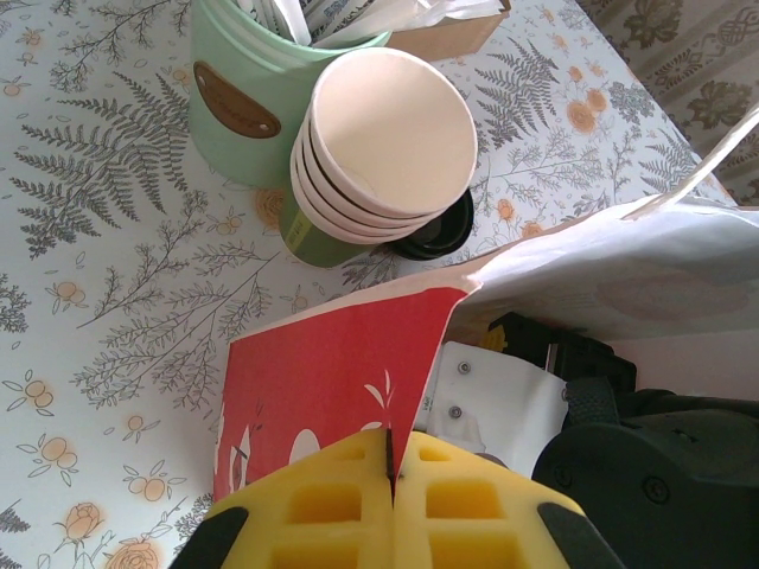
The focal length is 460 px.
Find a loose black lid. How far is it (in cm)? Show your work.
Location: (445, 231)
Opposite edges: (406, 258), (474, 211)
Size in the image = sqrt((474 - 406)**2 + (258 - 211)**2) = 83 px
Actual size ~ 7.1 cm
Distance from the camera = focal length * actual size / size in the image = 460 * 7.1 / 83 = 39.3 cm
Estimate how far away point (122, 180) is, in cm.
31.7
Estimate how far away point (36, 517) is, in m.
0.258
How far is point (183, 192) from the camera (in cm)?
33.1
